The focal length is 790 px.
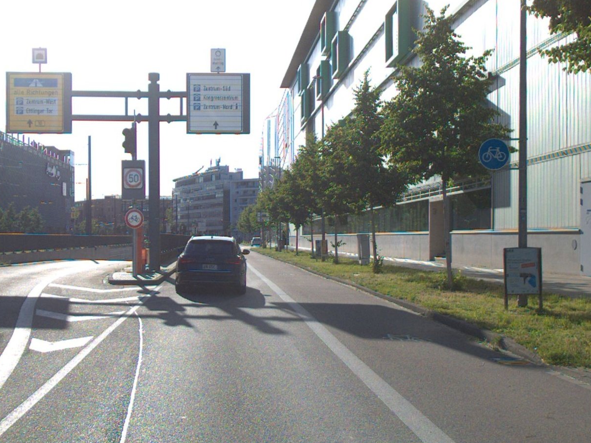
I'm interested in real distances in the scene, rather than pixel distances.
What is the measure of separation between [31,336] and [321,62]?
231ft

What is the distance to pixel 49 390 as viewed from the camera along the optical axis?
7557 mm

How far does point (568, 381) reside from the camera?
8980mm

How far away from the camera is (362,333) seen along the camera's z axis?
12.7m

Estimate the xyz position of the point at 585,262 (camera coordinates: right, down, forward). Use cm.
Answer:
(868, 117, 2431)

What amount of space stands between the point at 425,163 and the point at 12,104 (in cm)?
1760

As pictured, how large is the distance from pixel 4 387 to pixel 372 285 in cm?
1590

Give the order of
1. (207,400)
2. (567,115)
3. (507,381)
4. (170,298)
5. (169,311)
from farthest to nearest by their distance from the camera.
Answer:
1. (567,115)
2. (170,298)
3. (169,311)
4. (507,381)
5. (207,400)

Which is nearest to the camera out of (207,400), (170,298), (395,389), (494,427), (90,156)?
(494,427)

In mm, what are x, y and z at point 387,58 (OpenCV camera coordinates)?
(5591, -9526, 48984)

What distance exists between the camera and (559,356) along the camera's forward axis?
1052 cm

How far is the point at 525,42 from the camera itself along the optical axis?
15991mm

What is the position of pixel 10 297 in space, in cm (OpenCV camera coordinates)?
(-642, 163, 1745)

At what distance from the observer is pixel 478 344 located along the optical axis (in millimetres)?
11897

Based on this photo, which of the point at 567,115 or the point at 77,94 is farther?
the point at 77,94

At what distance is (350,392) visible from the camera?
7915mm

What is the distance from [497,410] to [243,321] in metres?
7.09

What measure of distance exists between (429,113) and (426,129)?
63 centimetres

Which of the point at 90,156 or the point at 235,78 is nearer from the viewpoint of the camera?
the point at 235,78

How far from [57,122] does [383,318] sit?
2006 centimetres

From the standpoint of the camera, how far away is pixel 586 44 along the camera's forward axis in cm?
972

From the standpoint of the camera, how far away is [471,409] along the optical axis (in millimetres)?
7441

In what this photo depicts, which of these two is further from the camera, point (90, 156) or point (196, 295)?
point (90, 156)
